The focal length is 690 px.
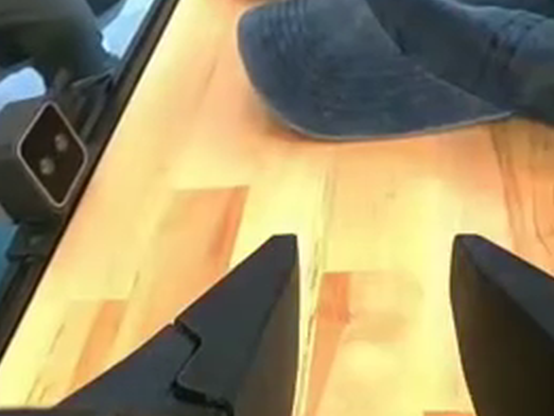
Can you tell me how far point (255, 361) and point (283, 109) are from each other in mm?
299

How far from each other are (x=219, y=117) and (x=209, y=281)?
119 mm

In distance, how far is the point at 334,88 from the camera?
35.0cm

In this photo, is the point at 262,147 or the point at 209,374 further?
the point at 262,147

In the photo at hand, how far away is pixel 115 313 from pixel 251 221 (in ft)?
0.244

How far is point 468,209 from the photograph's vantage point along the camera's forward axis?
31.0cm

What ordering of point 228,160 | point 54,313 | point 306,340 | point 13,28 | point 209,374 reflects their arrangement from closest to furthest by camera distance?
point 209,374 → point 306,340 → point 54,313 → point 228,160 → point 13,28

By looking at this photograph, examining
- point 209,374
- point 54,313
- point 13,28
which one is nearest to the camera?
point 209,374

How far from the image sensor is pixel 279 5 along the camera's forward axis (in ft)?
1.215

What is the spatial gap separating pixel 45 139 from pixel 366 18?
17.4 centimetres

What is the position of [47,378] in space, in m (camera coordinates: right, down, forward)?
(-0.095, 0.071, 0.302)

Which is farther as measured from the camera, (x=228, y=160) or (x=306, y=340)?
(x=228, y=160)

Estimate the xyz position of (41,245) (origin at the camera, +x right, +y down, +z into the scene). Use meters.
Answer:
(-0.117, 0.018, 0.353)

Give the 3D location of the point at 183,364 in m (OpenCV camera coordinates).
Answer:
(-0.009, 0.014, 0.067)

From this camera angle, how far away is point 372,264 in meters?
0.302

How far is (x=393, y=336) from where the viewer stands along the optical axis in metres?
0.275

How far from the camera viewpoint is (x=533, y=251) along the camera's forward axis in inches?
11.27

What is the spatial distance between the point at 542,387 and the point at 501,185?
255mm

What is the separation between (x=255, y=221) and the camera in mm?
336

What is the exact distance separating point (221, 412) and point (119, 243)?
298 mm

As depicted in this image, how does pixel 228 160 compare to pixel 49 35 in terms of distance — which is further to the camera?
pixel 49 35

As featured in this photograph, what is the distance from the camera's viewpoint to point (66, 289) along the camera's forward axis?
1.097 ft

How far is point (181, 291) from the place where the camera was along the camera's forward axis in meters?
0.317
